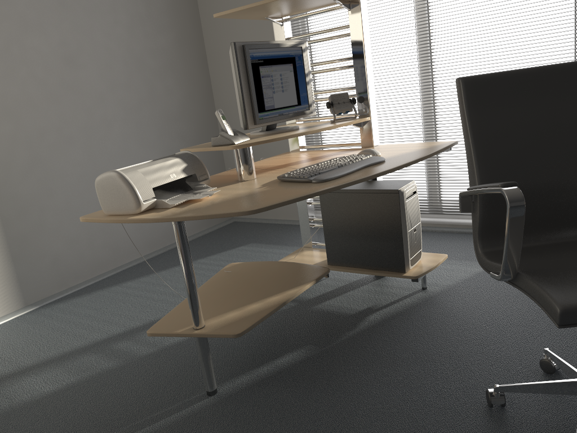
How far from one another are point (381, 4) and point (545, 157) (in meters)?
2.29

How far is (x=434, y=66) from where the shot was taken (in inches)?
132

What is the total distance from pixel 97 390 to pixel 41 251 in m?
1.38

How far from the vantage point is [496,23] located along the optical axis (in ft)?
9.73

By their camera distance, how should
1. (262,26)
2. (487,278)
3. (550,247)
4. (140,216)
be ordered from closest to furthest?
(550,247), (140,216), (487,278), (262,26)

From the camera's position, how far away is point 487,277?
2.60 m

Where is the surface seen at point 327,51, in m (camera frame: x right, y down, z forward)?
(0.29, -1.25, 3.76)

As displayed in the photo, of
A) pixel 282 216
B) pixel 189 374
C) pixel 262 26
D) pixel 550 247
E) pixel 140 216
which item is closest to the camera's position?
pixel 550 247

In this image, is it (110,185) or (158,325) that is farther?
(158,325)

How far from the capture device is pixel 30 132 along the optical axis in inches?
119

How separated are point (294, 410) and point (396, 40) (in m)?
2.64

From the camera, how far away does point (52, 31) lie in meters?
3.12

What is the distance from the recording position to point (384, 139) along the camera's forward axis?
3570 millimetres

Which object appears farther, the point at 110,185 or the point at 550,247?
the point at 110,185

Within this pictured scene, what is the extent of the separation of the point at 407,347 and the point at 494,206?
2.53ft

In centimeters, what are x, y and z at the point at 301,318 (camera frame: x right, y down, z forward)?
(6, 50, 244)

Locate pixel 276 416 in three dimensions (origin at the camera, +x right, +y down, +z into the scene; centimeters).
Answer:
(-4, 69, 173)

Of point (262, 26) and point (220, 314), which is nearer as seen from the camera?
point (220, 314)

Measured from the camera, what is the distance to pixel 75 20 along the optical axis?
3.24 metres

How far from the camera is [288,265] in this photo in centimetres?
236

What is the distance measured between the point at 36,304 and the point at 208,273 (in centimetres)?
106

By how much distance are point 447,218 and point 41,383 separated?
2.68 m

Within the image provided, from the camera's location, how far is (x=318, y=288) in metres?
2.77
